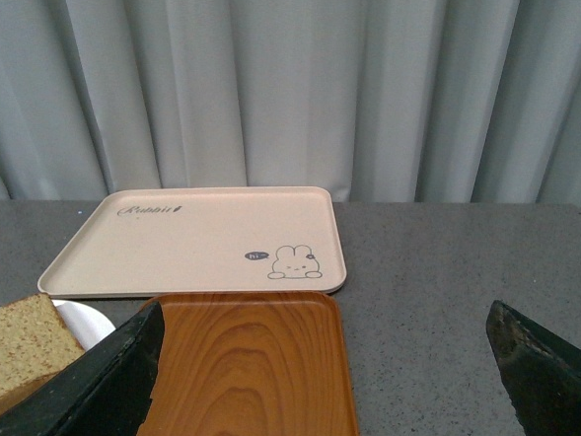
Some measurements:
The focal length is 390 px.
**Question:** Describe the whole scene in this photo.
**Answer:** A pale pink tray with a rabbit drawing and a brown wood-grain tray lie on a dark grey speckled surface, with a slice of bread and a white plate at the left. A grey curtain hangs behind them, and two dark gripper fingers reach in from the lower left and right edges.

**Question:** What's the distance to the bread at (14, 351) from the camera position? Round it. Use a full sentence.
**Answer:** The distance between the camera and the bread at (14, 351) comes out to 0.32 metres.

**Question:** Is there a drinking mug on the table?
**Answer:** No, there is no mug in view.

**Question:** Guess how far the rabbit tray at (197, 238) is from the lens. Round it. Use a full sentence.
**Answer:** From the look of it, the rabbit tray at (197, 238) is 0.56 metres from the camera.

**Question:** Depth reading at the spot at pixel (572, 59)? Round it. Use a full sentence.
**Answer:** From the viewpoint of this photo, the spot at pixel (572, 59) is 0.55 metres away.

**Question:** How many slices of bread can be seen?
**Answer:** One slice

